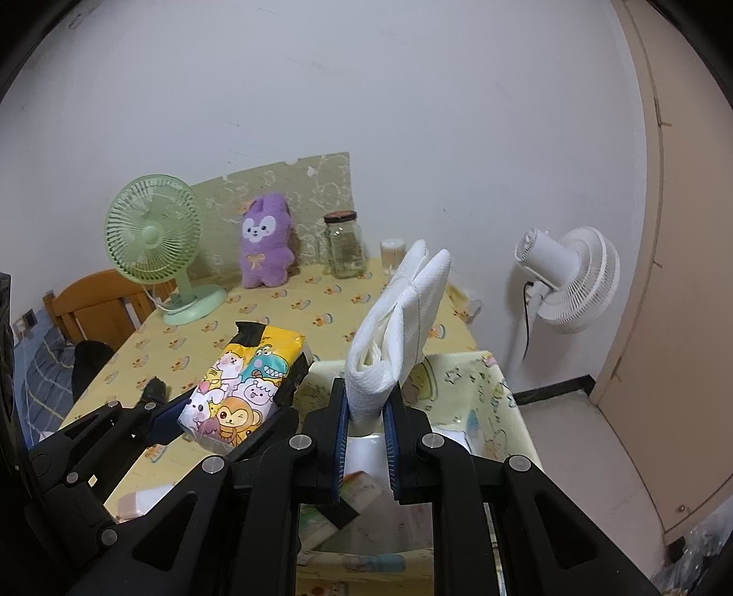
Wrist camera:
What depth does the camera see the point at <413, 188> at?
0.636 m.
Report the depth value at the point at <472, 396>.
0.224 m.
The point at <559, 384>: less than 0.6 m from camera? Reply YES or NO.
NO.
